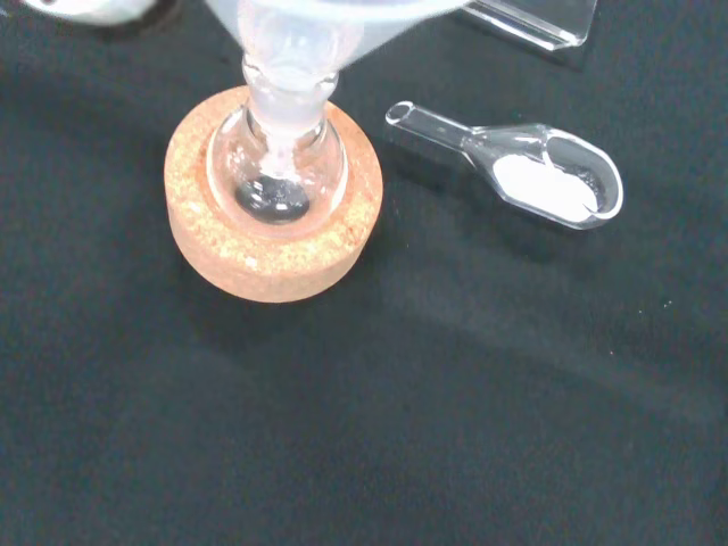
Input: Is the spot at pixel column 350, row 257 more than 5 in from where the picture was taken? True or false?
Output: True
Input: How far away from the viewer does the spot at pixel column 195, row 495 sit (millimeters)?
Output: 232 mm
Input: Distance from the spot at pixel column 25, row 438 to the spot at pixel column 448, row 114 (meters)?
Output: 0.212 m
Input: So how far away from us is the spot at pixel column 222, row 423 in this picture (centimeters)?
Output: 24.2 cm
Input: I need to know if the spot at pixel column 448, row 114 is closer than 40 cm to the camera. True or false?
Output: True
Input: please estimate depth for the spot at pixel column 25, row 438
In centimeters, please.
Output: 22.7 cm
